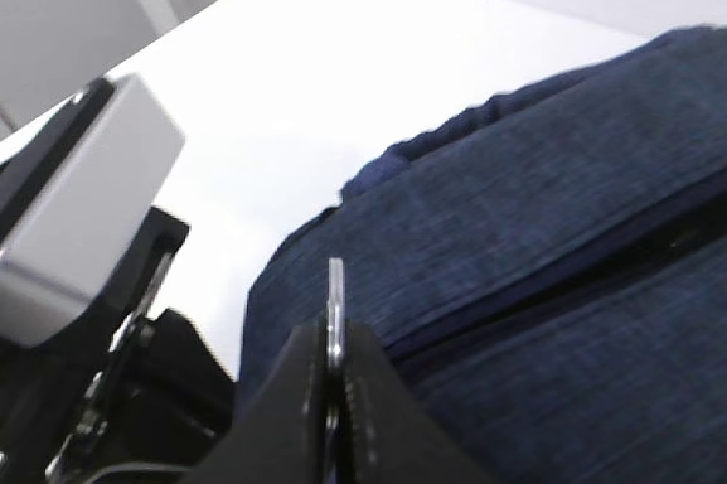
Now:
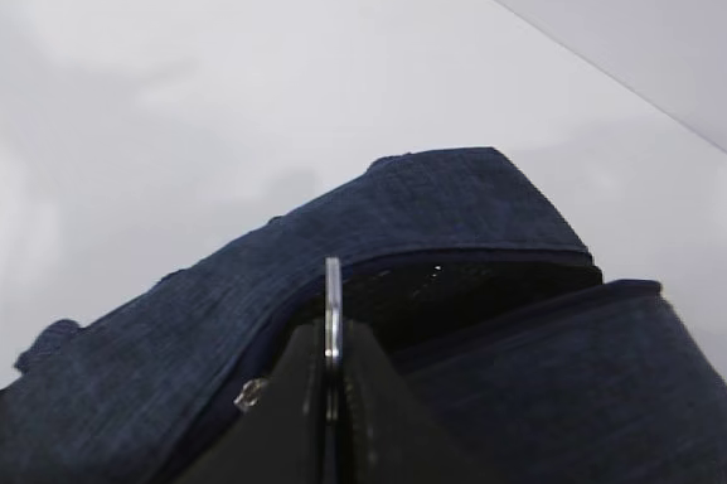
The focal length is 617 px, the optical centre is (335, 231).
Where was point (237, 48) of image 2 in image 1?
[355, 108]
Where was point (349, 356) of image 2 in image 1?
on the gripper
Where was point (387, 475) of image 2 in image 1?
on the gripper
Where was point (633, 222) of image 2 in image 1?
out of view
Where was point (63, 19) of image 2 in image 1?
[207, 118]
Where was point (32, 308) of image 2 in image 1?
[215, 344]
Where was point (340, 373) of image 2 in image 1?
on the gripper
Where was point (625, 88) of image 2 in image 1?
out of view
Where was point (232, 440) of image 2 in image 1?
on the gripper
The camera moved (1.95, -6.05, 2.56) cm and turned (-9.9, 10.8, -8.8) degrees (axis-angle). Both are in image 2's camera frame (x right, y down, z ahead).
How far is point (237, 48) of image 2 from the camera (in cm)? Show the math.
Match in image 1: (355, 108)
Lens distortion: small
Corrected for the turn = (355, 108) rotated by (9.9, -10.8, 8.8) degrees = (265, -14)
Parallax in y = -14 − 48 = -62 px
Pixels from centre = -14 − 231 = -245 px
Depth = (focal length × move down − pixels from centre × move ahead) / parallax = (617 × (-6.05) − (-245) × 2.56) / (-62) = (-3732.85 − (-627.2)) / (-62) = -3105.65 / (-62) = 50.1 cm
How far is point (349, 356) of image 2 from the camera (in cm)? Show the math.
Match in image 1: it moves with the camera, so can't triangulate
Depth ≈ 10.1 cm
